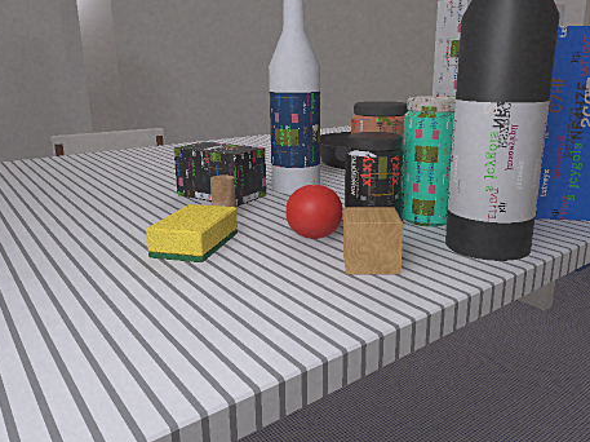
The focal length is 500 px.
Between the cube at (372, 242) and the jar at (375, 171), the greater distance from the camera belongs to the jar.
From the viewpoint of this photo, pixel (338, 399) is 1741 millimeters away.
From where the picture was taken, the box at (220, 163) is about 700 millimeters away.
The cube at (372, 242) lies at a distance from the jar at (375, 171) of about 133 millimeters.
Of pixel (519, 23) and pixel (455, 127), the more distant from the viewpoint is pixel (455, 127).
